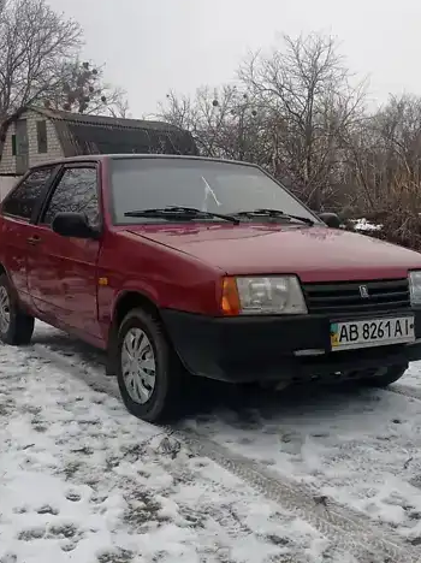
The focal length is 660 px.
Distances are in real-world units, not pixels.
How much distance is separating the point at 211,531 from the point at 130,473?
0.68m

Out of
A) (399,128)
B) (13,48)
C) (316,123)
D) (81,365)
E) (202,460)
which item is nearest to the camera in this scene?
(202,460)

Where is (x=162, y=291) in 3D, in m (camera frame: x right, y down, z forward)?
(-0.26, 0.06, 3.68)

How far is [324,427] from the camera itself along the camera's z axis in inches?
148

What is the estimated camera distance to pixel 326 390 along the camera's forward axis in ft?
14.9

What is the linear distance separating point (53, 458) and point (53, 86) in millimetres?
33254

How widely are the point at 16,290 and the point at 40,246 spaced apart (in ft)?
2.65

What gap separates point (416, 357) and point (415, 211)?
684 cm

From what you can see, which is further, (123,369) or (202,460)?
(123,369)

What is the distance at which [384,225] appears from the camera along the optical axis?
10.3 m

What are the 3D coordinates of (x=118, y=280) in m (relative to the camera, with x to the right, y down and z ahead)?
(-0.56, 0.00, 4.09)

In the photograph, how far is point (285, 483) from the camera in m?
3.06

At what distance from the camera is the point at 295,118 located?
44.9 feet

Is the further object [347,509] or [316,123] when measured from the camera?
[316,123]

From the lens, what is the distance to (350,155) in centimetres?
1237

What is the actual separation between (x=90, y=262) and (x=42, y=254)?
3.15 ft

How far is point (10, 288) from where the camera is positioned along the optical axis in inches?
238

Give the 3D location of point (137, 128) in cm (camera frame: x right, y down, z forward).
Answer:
(-212, -450, 1941)

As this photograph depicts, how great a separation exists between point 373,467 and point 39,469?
1.63 metres

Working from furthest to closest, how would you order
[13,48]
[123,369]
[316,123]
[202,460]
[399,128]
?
1. [13,48]
2. [399,128]
3. [316,123]
4. [123,369]
5. [202,460]

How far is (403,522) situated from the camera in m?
2.66

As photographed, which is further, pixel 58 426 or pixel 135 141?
pixel 135 141

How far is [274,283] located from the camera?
3.46m
